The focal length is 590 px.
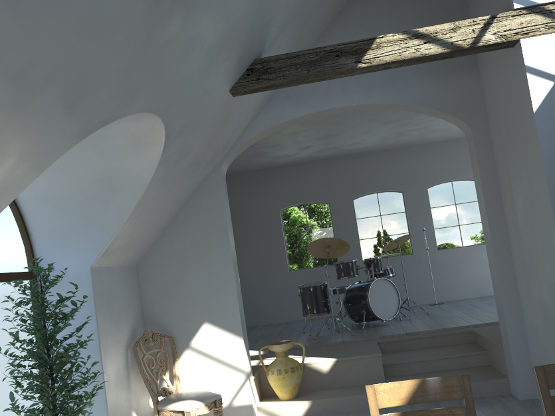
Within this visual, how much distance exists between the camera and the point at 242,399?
235 inches

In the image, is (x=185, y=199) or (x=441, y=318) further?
(x=441, y=318)

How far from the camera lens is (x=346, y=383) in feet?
21.5

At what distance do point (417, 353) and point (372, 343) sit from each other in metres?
0.55

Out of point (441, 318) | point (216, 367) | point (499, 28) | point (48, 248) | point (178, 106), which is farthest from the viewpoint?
point (441, 318)

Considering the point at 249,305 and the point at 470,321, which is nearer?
the point at 470,321

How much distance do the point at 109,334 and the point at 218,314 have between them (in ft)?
4.06

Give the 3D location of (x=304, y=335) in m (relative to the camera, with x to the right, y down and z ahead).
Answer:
(0.40, 1.90, 8.78)

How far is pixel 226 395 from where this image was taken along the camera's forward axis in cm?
598

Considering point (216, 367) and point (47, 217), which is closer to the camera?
point (47, 217)

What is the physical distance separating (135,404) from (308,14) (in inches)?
156

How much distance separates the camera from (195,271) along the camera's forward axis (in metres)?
6.11

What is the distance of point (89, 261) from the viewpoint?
5023mm

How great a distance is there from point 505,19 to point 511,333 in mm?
2925

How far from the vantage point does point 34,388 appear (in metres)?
4.40

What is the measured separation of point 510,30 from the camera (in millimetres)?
4744

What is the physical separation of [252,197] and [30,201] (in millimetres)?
6637

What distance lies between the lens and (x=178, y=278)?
20.1ft

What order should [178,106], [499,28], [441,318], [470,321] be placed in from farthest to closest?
1. [441,318]
2. [470,321]
3. [499,28]
4. [178,106]

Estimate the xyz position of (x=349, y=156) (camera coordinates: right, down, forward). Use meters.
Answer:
(1.37, -0.98, 11.22)

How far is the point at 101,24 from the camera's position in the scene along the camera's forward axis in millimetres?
2813

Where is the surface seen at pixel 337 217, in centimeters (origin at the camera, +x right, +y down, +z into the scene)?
(114, 18, 1115)

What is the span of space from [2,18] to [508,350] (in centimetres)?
532
